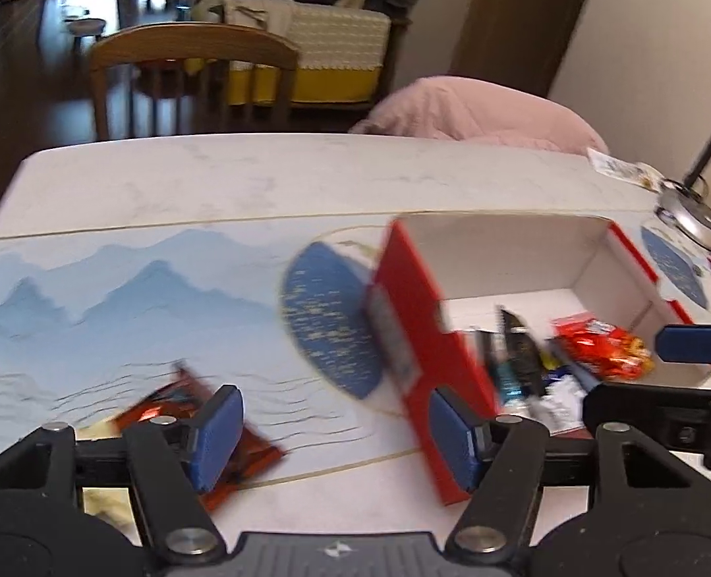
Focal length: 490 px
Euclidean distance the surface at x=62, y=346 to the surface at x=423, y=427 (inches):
12.0
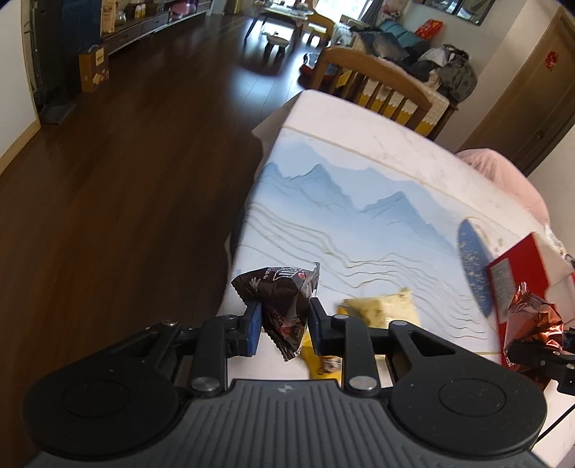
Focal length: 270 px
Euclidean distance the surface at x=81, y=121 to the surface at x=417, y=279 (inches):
72.7
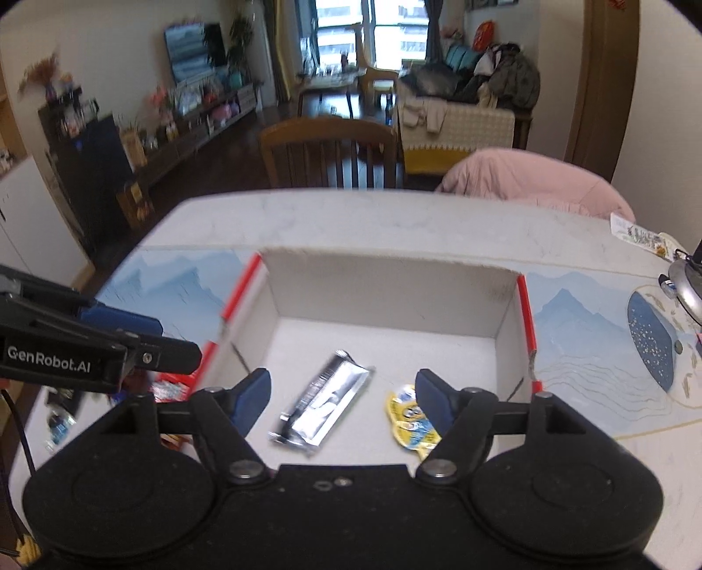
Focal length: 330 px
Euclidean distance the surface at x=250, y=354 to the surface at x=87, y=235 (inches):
89.5
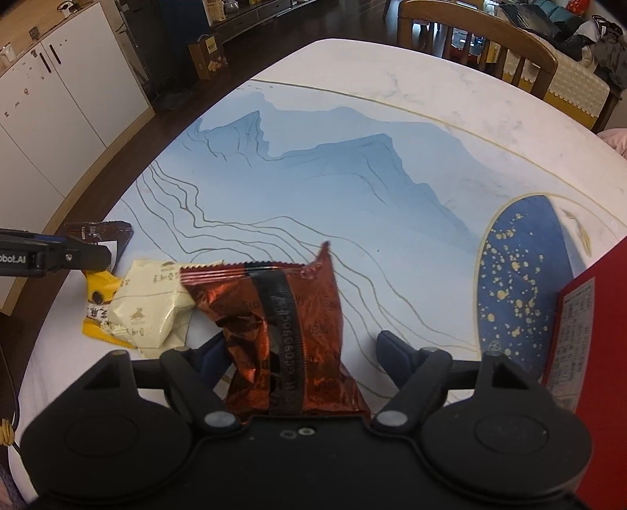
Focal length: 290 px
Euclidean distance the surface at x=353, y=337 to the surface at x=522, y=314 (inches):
4.9
